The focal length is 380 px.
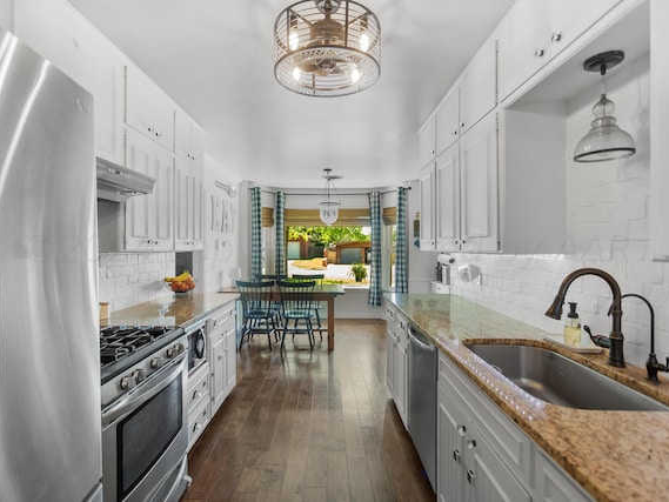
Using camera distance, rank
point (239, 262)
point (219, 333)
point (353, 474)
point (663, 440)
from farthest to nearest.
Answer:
point (239, 262), point (219, 333), point (353, 474), point (663, 440)

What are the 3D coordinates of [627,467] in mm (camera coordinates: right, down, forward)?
(590, 437, 782)

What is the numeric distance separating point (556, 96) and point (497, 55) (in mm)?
359

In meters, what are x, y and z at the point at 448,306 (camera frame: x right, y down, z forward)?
(0.87, 0.42, 2.93)

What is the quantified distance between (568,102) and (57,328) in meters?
2.20

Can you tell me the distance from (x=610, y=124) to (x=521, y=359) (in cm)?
105

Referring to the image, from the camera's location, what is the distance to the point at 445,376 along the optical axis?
1.72m

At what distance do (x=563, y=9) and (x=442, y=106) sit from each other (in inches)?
54.5

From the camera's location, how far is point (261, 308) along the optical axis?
5.11 m

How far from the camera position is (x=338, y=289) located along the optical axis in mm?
5189

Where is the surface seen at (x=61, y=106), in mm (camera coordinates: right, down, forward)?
(-635, -336, 875)

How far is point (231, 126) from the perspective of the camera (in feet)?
11.3

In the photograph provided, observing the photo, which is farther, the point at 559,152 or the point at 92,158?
the point at 559,152

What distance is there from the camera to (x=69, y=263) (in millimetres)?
894

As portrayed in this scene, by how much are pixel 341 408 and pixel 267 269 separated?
13.7 feet

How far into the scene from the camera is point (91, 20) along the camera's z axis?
72.0 inches

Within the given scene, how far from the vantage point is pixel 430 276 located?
6637 millimetres

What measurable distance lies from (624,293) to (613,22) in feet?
3.20

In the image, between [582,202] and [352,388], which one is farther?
[352,388]

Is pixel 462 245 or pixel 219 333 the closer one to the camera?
pixel 462 245

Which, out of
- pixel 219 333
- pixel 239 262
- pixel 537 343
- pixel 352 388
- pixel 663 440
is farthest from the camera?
pixel 239 262

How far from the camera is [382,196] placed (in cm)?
687

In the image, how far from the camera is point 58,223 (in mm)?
855
